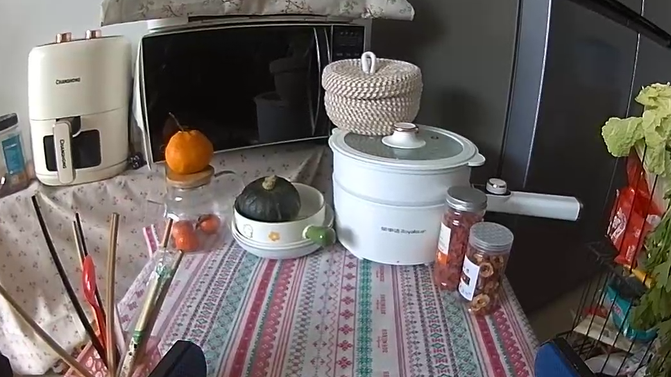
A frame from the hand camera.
To grab the red jar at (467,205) from the side while staying clear of the dark squash, approach from its left or right side, camera's view?
1) left
2) right
Answer: 2) right
If a marble started at the red jar and rolled straight toward the right edge of the photo, would it cross the photo's centre line?
1) yes
2) no
Answer: 2) no
